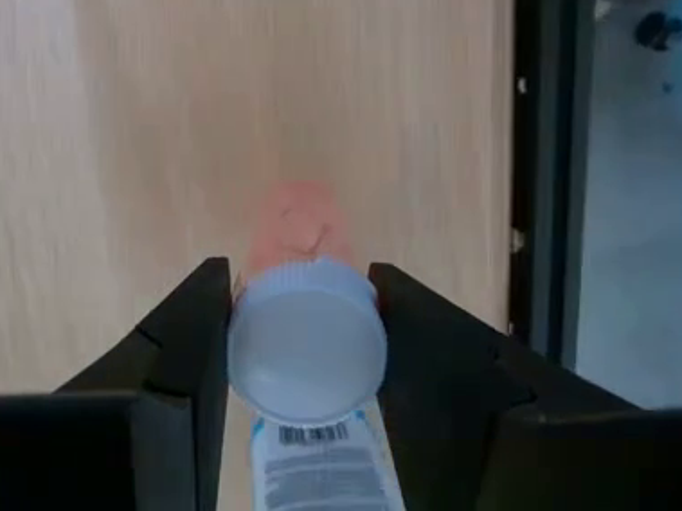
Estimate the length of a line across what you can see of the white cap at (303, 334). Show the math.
Actual span ≈ 2.6 cm
Edge pixels: (295, 263), (315, 423)
Span in pixels = √((315 − 295)² + (423 − 263)²) = 161 px
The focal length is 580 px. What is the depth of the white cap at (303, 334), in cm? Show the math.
Depth = focal length × actual span / span in pixels = 580 × 2.6 / 161 = 9.4 cm
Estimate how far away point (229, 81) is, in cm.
16.3
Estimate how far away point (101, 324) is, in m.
0.177
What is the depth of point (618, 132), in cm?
104.2
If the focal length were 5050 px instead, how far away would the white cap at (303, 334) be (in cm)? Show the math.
Depth = focal length × actual span / span in pixels = 5050 × 2.6 / 161 = 81.6 cm
